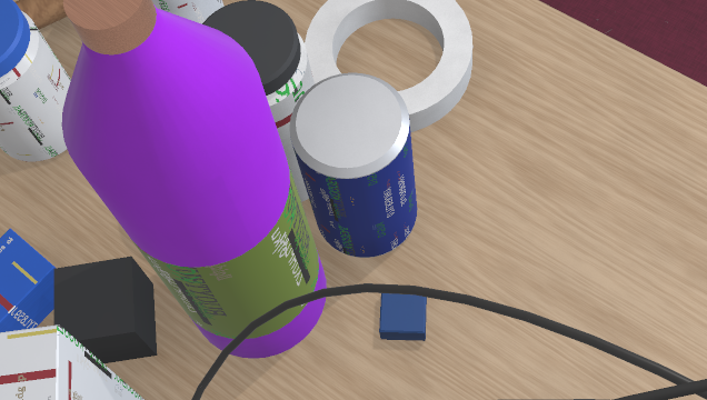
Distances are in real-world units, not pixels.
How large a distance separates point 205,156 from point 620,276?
31.9 centimetres

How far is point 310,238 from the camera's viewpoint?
1.876 feet

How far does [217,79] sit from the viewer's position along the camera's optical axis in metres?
0.407

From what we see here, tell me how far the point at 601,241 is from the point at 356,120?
19.0 cm

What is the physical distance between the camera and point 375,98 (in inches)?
21.82

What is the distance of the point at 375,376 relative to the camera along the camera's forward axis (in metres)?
0.613

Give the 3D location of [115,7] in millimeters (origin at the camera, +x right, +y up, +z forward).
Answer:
(-85, 69, 361)

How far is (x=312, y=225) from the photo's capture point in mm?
660

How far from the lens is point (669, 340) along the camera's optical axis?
1.986 feet

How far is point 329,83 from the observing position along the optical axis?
1.841 feet

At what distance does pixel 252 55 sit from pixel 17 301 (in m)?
0.219

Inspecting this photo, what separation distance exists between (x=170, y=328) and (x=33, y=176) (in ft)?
0.506

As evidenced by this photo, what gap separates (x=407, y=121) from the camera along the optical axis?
0.549 m

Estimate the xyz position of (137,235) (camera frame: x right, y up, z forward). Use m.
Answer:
(-0.100, -0.016, 0.464)
